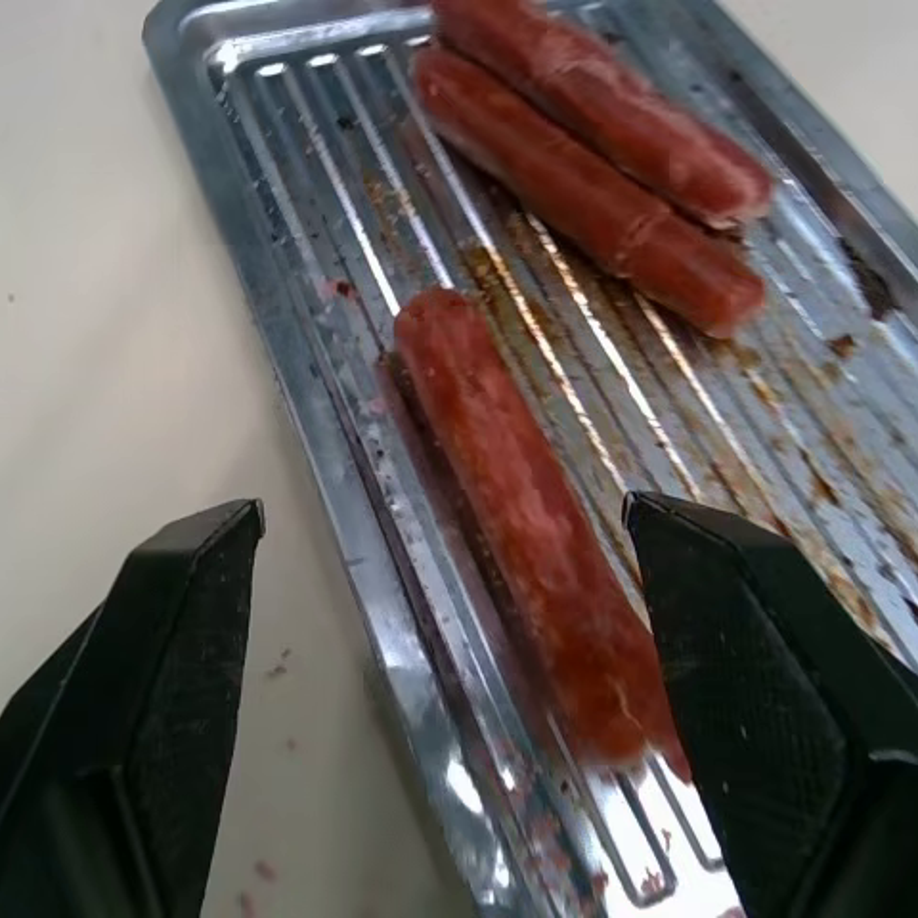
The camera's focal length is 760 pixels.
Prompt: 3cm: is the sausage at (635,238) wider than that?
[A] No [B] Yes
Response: [A] No

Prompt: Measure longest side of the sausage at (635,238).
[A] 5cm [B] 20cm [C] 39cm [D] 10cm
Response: [D] 10cm

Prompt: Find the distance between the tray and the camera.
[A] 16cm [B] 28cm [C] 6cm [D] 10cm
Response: [A] 16cm

